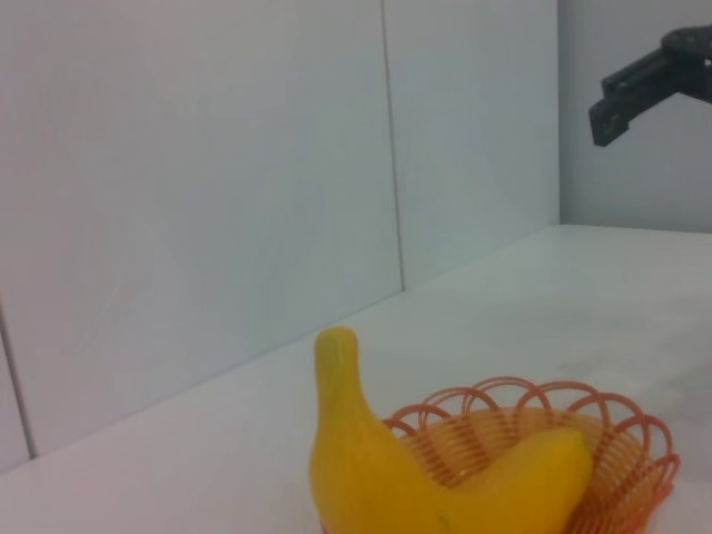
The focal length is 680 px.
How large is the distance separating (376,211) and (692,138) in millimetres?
431

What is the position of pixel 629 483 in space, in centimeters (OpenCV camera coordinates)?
(12.8, 9.8, 31.3)

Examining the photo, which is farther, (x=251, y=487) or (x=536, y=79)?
(x=536, y=79)

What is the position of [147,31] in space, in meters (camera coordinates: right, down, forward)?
(-0.131, -0.156, 0.447)

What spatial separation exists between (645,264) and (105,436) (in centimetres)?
55.2

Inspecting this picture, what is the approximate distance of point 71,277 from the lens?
1.419 feet

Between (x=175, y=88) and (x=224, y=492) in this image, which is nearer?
(x=224, y=492)

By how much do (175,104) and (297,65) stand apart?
0.12 m

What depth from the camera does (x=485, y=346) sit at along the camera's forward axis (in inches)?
21.31

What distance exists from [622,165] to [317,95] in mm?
489

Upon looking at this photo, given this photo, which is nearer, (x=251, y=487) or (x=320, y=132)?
(x=251, y=487)

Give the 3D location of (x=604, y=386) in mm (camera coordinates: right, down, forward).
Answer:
(171, 78, 457)

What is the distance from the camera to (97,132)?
43.1 cm

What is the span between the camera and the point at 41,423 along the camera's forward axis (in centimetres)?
43.3

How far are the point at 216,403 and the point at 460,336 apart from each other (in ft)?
0.68

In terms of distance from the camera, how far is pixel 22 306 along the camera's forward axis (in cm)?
41.4

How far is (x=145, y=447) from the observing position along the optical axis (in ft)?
1.43

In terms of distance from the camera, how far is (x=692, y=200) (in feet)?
2.73

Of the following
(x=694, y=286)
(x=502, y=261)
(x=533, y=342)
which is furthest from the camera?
(x=502, y=261)

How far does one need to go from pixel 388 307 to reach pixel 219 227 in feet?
0.69

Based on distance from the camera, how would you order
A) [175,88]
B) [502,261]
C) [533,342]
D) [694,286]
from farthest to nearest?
[502,261]
[694,286]
[533,342]
[175,88]

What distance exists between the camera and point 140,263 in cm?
46.7

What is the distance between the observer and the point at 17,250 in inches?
16.00
